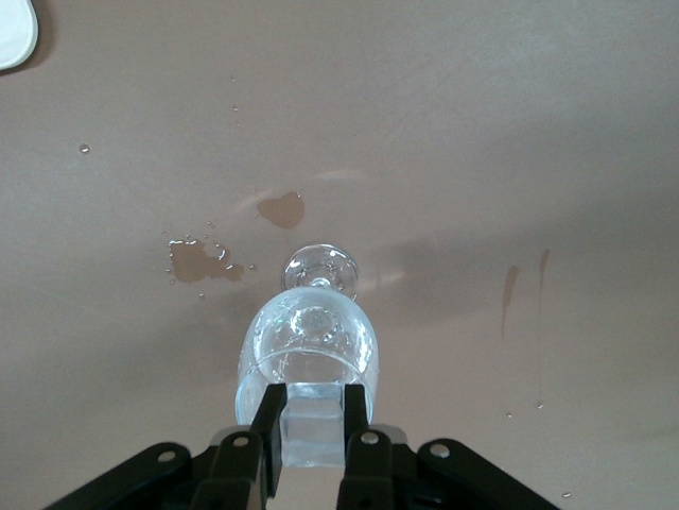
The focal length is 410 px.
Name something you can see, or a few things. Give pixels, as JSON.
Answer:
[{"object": "glass", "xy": [307, 340]}, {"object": "clear chunk", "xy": [313, 427]}]

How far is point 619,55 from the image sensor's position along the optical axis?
1.089 ft

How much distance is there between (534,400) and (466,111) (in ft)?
0.942

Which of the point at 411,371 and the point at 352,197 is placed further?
the point at 411,371

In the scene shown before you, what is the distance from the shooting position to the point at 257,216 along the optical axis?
1.190ft

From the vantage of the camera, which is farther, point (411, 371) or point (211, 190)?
point (411, 371)

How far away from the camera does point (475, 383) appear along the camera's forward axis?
1.322ft

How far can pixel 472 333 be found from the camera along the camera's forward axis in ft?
1.281

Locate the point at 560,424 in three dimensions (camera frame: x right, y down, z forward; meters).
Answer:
(0.223, 0.171, 0.415)

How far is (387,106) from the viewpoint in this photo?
0.341m

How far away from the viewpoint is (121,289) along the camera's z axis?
379 millimetres

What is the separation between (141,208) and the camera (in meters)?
0.361

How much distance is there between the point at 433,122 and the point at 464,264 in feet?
0.418

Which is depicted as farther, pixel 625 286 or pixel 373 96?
pixel 625 286

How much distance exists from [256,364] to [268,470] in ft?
0.185

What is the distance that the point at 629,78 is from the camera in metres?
0.336

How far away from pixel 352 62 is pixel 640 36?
0.763 ft

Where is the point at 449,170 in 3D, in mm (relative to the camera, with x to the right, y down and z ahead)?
(93, -74, 354)
